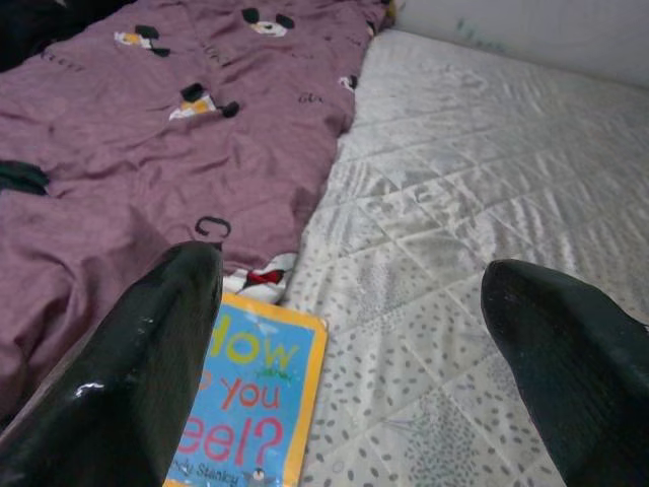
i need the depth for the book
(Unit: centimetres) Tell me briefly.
Around 36 centimetres.
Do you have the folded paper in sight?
nope
